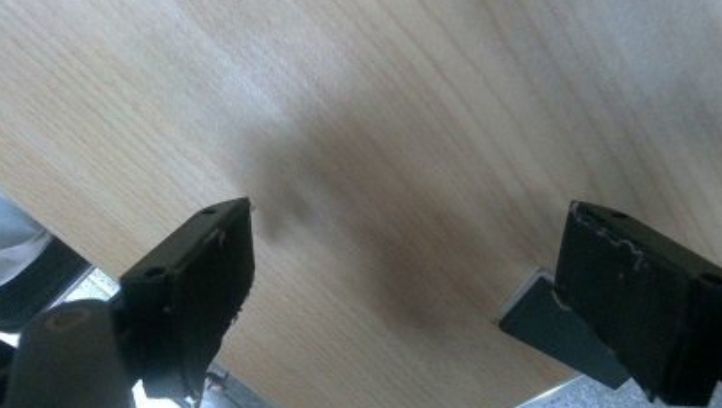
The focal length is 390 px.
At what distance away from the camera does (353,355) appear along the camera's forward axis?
129mm

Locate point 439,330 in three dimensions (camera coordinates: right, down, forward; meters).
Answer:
(0.025, 0.040, 0.123)

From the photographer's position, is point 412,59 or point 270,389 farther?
point 270,389

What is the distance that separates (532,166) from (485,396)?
0.08m

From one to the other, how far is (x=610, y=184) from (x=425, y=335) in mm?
70

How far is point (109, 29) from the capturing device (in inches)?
3.77

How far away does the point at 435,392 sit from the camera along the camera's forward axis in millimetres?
133

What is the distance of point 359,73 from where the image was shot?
0.313 ft

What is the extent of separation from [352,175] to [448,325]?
57 mm

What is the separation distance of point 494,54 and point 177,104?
0.08 m

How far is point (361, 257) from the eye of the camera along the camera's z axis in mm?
115

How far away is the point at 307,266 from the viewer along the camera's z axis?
11.7 cm

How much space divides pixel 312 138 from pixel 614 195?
82 mm

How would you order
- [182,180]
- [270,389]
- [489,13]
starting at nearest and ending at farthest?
[489,13] < [182,180] < [270,389]

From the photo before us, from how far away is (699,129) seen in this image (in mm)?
95

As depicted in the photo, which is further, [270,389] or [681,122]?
[270,389]

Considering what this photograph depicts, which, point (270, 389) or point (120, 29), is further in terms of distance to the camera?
point (270, 389)

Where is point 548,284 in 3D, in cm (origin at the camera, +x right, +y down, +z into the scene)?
(5.5, 2.4, 11.3)

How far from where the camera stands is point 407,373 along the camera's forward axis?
5.15 inches

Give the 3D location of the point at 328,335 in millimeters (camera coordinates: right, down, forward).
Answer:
(-11, 43, 127)

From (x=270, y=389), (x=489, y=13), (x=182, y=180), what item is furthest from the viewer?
(x=270, y=389)

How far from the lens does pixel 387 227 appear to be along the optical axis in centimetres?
11.1

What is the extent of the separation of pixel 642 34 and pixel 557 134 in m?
0.03
